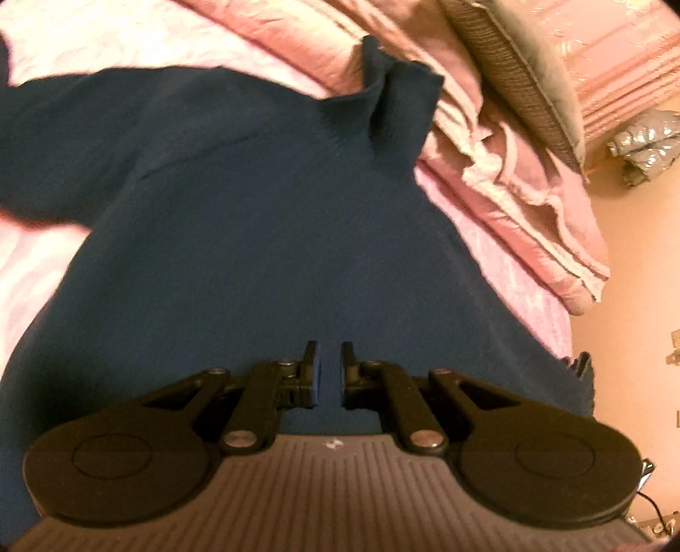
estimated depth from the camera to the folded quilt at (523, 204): 47.3 cm
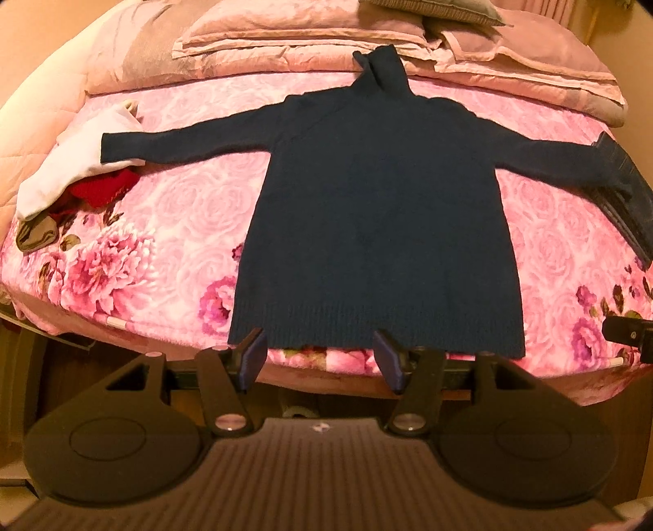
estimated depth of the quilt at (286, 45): 69.1 cm
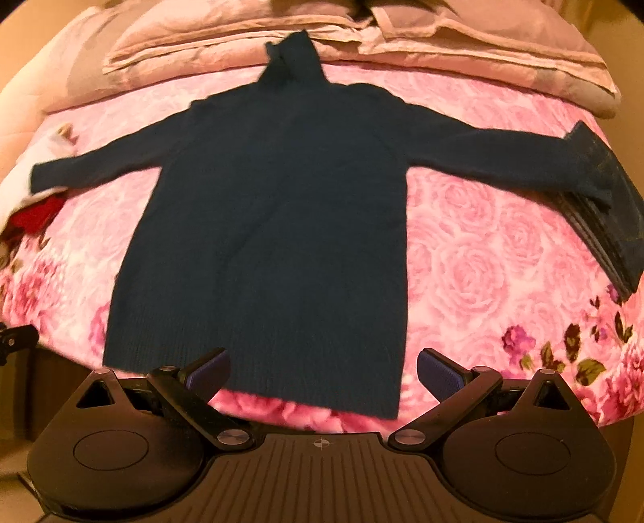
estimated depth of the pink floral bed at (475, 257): 39.8 cm
